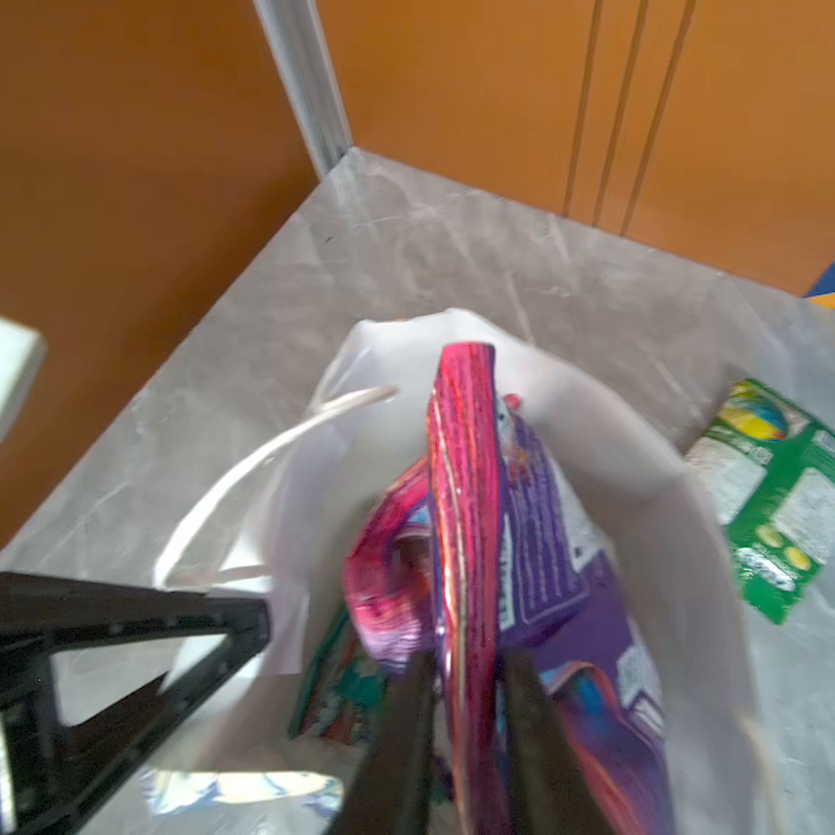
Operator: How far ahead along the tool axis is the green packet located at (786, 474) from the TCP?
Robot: 0.26 meters
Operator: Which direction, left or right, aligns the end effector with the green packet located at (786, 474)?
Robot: right
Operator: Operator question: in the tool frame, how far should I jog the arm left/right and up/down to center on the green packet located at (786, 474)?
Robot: right 0.27 meters and down 0.14 meters
